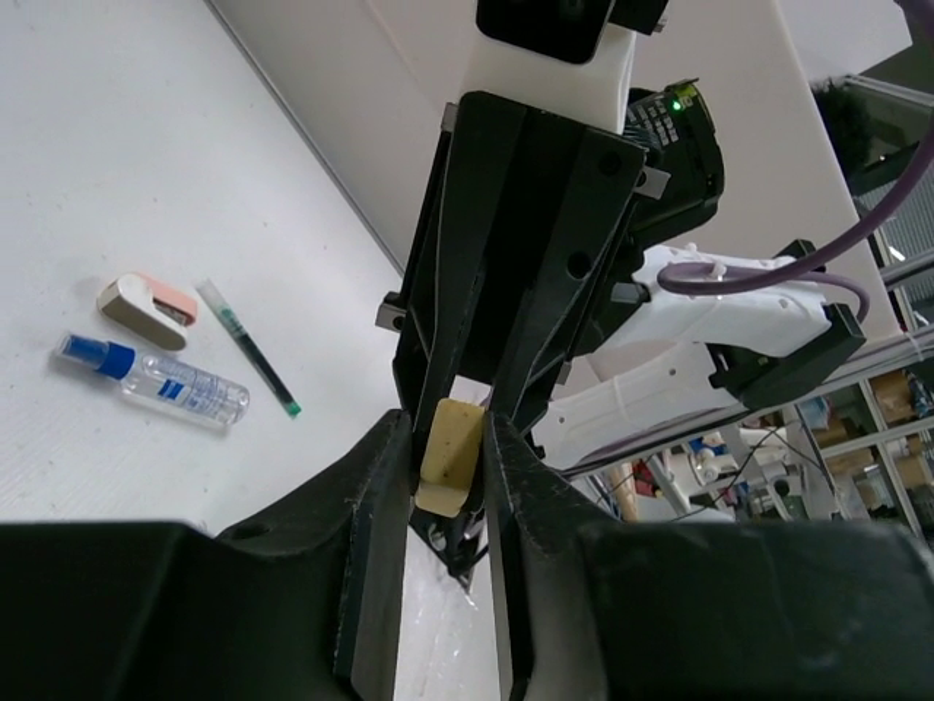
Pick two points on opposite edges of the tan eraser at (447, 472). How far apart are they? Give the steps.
Real size: about 3.2 cm
Edges: (438, 514), (463, 401)
Size in pixels = sqrt((463 - 438)^2 + (514 - 401)^2) = 116 px
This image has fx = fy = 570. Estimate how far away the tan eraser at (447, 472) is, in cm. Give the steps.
Distance from the camera = focal length * real size / size in pixels = 570 * 3.2 / 116 = 15.7 cm
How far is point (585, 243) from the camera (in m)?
0.18
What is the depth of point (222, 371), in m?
0.47
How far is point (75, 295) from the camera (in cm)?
39.1
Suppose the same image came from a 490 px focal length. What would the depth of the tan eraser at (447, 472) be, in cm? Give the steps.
Distance from the camera = focal length * real size / size in pixels = 490 * 3.2 / 116 = 13.5 cm
